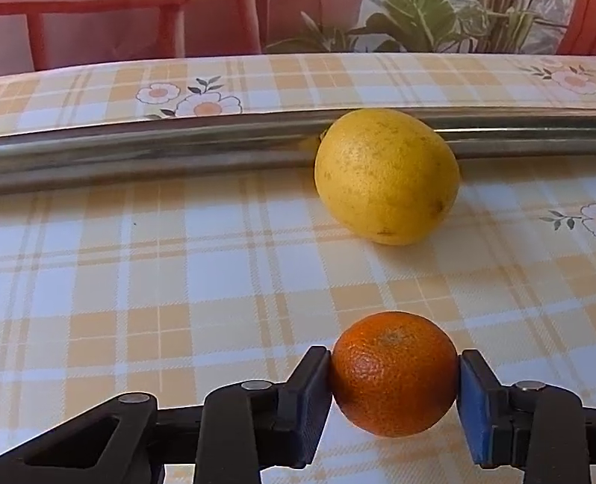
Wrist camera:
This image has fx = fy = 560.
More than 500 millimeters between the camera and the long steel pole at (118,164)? no
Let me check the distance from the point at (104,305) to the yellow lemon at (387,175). roughly 122 millimeters
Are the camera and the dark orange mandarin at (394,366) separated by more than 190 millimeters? no
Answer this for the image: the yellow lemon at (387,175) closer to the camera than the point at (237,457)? no
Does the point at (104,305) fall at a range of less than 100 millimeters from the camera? no
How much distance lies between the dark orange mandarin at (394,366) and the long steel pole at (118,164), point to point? roughly 177 millimeters
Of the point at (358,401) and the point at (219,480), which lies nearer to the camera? the point at (219,480)
